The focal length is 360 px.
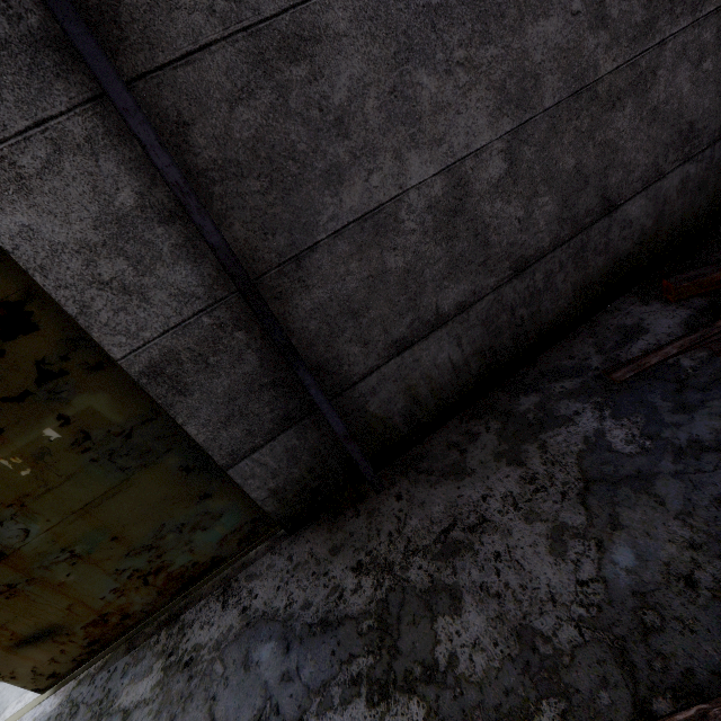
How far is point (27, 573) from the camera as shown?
315 centimetres

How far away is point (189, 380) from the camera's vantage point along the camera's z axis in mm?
2885

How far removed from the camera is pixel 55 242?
225cm

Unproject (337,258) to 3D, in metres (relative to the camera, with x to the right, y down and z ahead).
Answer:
(-0.19, -0.85, 3.00)

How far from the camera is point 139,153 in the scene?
2.26m

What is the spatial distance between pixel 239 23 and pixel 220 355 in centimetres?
219

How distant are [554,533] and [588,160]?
359 centimetres

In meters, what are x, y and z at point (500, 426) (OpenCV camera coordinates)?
(1.51, 0.71, 3.88)

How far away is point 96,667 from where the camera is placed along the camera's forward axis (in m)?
3.66

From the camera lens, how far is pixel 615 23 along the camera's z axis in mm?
3230

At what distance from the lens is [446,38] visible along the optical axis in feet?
8.93

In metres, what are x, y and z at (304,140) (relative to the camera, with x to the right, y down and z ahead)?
(-0.40, -1.58, 2.59)

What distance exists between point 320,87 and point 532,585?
389 centimetres

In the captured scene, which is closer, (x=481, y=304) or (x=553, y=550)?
(x=553, y=550)

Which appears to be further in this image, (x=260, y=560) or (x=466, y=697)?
(x=260, y=560)

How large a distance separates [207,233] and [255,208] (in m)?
0.46

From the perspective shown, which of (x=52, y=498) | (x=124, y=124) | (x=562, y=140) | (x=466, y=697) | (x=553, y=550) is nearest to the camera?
(x=124, y=124)

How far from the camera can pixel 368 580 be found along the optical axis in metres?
3.19

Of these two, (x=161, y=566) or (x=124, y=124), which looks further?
(x=161, y=566)

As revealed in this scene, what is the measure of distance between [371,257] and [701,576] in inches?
126

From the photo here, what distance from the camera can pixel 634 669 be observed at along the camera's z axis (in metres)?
2.13

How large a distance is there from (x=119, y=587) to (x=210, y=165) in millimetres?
3971

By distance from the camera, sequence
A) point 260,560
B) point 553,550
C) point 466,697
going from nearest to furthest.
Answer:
point 466,697 < point 553,550 < point 260,560
